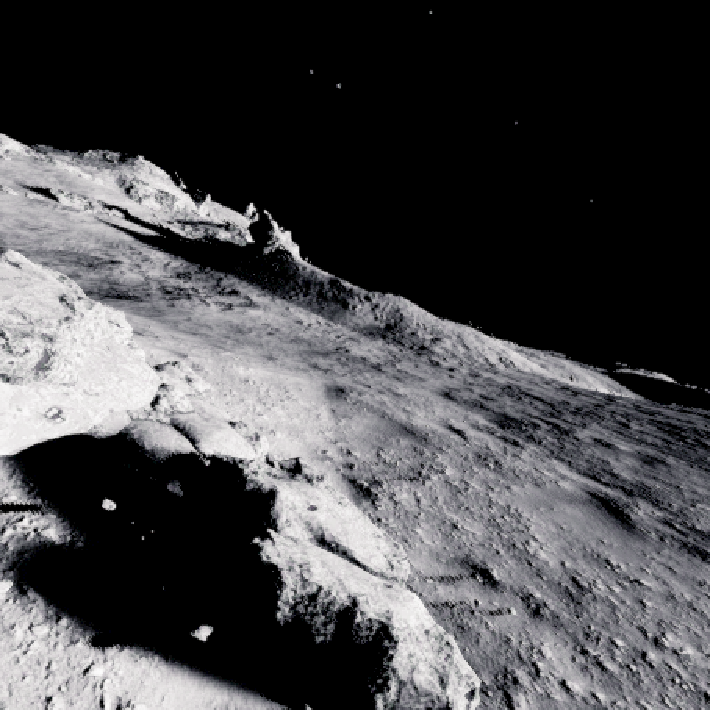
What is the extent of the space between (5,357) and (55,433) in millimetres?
484

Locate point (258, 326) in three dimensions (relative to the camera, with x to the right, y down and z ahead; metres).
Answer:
(-3.31, -0.94, 17.16)

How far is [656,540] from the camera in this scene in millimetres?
5087

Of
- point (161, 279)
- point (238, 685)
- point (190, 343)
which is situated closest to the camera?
point (238, 685)

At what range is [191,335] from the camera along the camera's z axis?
9.88 meters

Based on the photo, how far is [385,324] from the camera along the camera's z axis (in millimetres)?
27965

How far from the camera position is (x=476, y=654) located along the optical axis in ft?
9.19

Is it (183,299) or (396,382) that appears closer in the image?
(396,382)

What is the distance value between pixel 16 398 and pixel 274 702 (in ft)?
5.90

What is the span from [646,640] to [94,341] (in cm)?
415

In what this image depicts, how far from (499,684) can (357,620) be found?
43.4 inches

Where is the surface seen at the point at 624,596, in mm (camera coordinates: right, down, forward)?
(2099, 1892, 3837)

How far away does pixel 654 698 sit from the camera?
2799 millimetres

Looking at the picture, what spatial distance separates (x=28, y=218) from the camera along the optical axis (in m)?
27.1

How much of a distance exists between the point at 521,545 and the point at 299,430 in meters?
2.47

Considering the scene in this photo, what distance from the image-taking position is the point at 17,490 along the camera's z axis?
2449 millimetres

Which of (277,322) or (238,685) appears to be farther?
(277,322)

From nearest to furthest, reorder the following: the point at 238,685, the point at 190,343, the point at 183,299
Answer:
the point at 238,685 < the point at 190,343 < the point at 183,299

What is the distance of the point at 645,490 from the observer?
6.95m

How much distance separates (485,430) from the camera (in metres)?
8.30

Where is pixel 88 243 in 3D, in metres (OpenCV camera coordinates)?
(-14.57, -6.02, 27.40)

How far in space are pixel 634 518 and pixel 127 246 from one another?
31613mm
